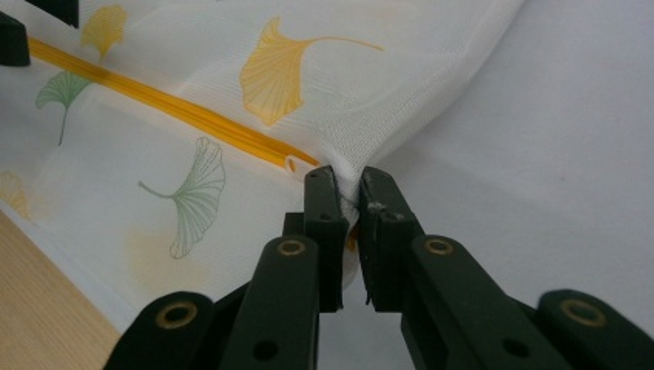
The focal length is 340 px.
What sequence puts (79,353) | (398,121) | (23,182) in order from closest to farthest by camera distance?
1. (398,121)
2. (79,353)
3. (23,182)

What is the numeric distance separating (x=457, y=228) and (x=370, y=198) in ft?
0.221

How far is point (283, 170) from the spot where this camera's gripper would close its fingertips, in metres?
0.058

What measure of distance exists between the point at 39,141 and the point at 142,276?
12.6 cm

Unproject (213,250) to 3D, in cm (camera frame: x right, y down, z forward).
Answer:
(-5.4, 3.2, 16.0)

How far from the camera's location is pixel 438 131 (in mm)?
152

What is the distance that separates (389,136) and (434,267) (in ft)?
0.220

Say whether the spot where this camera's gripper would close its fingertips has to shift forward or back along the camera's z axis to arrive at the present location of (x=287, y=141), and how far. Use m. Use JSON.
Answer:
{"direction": "forward", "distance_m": 0.041}

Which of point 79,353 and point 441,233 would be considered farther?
point 79,353

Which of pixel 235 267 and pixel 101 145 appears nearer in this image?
pixel 235 267

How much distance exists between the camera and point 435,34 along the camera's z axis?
0.529 ft

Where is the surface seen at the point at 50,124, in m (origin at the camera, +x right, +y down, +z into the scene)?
(-0.177, -0.039, 0.214)

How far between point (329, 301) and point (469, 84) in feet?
0.412

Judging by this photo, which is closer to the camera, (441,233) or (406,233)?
(406,233)

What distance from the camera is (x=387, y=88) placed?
0.474 ft

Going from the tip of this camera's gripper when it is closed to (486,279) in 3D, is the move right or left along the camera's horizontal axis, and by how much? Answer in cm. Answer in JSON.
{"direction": "right", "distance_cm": 2.0}

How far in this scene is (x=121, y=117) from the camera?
0.655 feet

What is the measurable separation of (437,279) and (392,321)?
8.2cm

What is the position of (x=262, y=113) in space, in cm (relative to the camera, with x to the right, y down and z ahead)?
(-3.1, -3.5, 16.4)

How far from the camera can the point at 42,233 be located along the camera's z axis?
19.1 centimetres

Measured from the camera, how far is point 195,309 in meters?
0.057

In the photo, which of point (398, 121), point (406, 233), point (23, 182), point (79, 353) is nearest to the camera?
point (406, 233)

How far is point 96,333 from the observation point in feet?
0.587

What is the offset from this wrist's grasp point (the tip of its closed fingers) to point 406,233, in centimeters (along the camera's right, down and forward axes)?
(0.9, 0.5, -3.6)

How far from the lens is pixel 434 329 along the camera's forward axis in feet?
0.213

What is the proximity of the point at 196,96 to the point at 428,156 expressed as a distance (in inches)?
5.04

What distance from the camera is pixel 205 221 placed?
16.5 cm
